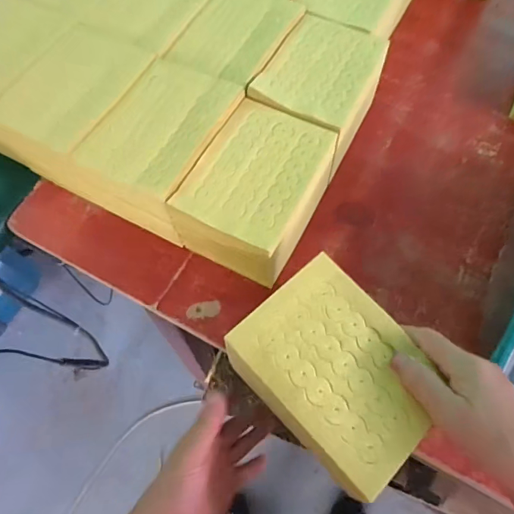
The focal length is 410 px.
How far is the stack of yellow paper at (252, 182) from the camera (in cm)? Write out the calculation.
Edges: (287, 113), (213, 261)
Real size ~ 18.4 cm
Size in the image = sqrt((287 - 213)**2 + (261 - 113)**2) = 165 px
Distance = focal length * real size / size in the image = 410 * 18.4 / 165 = 45.7 cm
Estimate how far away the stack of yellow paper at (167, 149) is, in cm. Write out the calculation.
Edges: (182, 66), (119, 216)
Real size ~ 19.2 cm
Size in the image = sqrt((182 - 119)**2 + (216 - 66)**2) = 163 px
Distance = focal length * real size / size in the image = 410 * 19.2 / 163 = 48.3 cm
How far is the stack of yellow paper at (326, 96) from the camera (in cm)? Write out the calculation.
Edges: (306, 14), (332, 177)
Real size ~ 21.2 cm
Size in the image = sqrt((332 - 306)**2 + (177 - 14)**2) = 165 px
Distance = focal length * real size / size in the image = 410 * 21.2 / 165 = 52.7 cm
